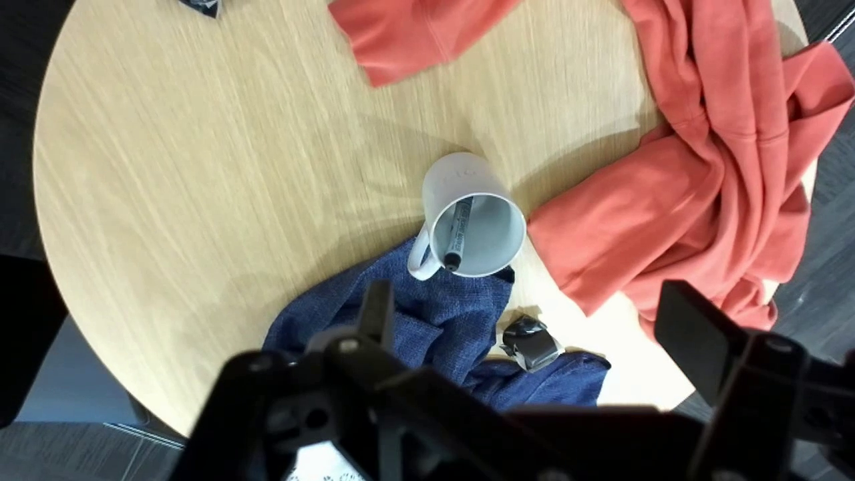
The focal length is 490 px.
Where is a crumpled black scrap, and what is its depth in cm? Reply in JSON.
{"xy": [533, 343], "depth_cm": 61.9}
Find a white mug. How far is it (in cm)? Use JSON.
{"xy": [459, 176], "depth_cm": 46.0}
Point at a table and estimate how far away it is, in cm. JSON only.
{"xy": [166, 167], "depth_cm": 50.8}
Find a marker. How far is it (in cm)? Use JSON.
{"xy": [459, 231], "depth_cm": 46.7}
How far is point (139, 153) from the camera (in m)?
0.499
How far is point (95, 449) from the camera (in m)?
1.710
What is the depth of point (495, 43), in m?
0.480
